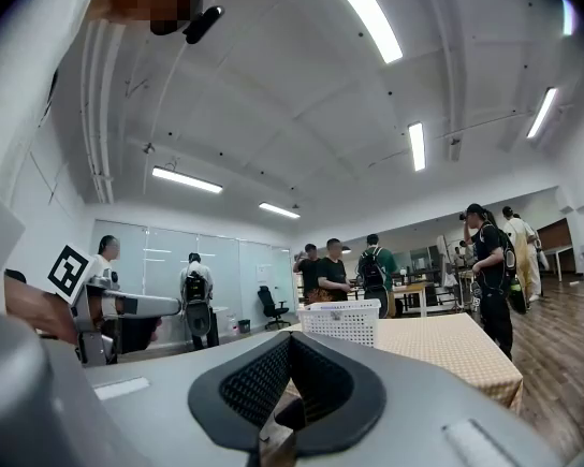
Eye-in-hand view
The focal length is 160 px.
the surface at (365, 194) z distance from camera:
419.2 cm
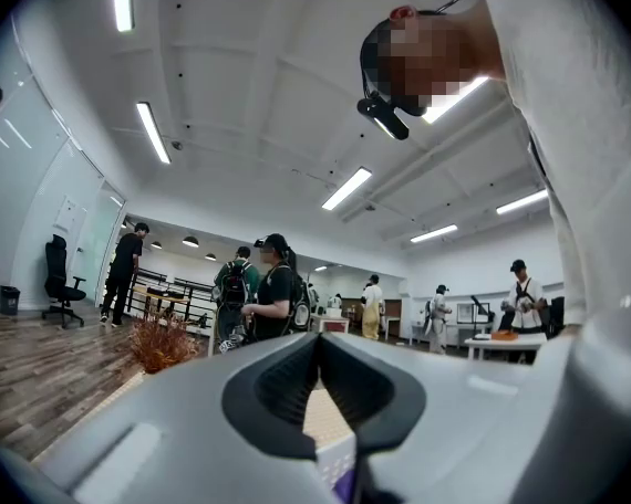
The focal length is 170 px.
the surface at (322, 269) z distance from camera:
552.6 cm
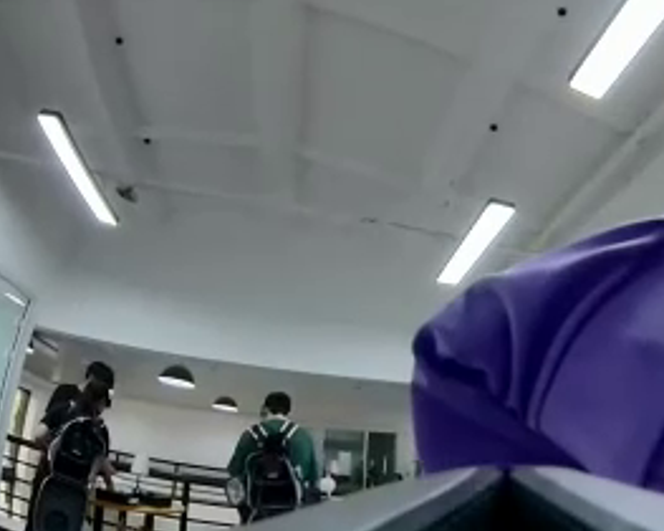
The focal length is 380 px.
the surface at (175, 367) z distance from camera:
524.6 cm
